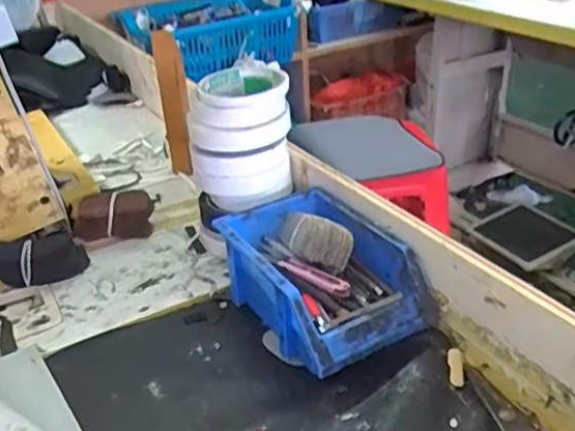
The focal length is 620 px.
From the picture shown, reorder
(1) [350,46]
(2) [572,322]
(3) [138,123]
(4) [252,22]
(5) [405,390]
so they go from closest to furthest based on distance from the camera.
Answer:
(2) [572,322]
(5) [405,390]
(3) [138,123]
(4) [252,22]
(1) [350,46]

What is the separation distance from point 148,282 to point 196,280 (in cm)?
5.1

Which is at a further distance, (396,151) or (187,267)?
(396,151)

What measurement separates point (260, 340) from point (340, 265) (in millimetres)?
97

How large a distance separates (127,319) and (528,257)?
183.2 centimetres

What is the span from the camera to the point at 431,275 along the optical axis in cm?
52.2

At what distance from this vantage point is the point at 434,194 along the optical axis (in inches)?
67.76

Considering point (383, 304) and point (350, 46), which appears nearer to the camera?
point (383, 304)

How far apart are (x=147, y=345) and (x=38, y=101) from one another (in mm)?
810

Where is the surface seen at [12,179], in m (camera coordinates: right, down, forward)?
(-0.298, -0.039, 0.666)

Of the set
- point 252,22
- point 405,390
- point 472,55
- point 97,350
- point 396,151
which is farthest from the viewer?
point 472,55

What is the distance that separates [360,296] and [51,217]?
1.235 ft

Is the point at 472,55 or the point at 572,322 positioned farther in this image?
the point at 472,55

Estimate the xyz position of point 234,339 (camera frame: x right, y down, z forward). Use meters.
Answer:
(-0.048, 0.111, 0.557)

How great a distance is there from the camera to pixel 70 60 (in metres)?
1.573

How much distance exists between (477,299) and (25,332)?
40.4 cm

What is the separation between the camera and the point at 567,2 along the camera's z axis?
188.2 centimetres

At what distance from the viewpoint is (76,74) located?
1295 mm

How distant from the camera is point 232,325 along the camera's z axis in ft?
1.891

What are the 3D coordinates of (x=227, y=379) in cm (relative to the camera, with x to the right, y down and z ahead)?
(-5.0, 13.6, 51.4)

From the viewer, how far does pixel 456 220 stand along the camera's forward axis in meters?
2.470

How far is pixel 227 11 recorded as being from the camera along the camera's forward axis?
2.704 m

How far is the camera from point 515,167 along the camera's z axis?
8.746 ft
